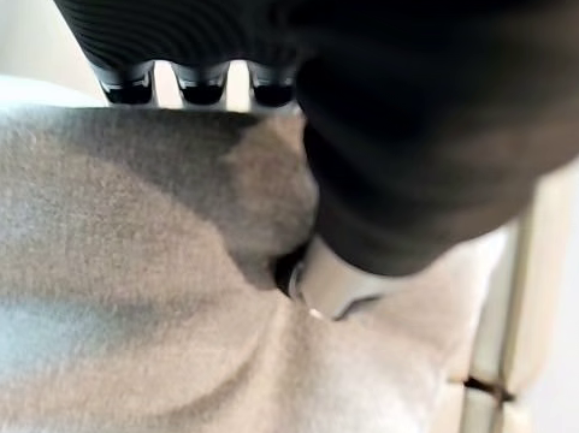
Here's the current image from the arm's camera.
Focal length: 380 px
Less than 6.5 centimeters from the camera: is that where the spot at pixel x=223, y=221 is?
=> no
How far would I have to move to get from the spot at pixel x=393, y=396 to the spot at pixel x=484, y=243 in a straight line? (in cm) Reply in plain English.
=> Straight-line distance, the spot at pixel x=393, y=396 to the spot at pixel x=484, y=243: 5.7 centimeters.
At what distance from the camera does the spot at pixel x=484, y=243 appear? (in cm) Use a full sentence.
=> Seen from the camera, the spot at pixel x=484, y=243 lies at a depth of 12.3 centimeters.
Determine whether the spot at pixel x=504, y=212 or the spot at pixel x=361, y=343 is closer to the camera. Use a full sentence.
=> The nearer to the camera, of the spot at pixel x=504, y=212 and the spot at pixel x=361, y=343, is the spot at pixel x=504, y=212.
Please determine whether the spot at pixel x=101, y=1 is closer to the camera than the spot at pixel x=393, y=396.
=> yes
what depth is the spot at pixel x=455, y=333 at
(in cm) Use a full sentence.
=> Relative to the camera, the spot at pixel x=455, y=333 sits at a depth of 12.9 centimeters.
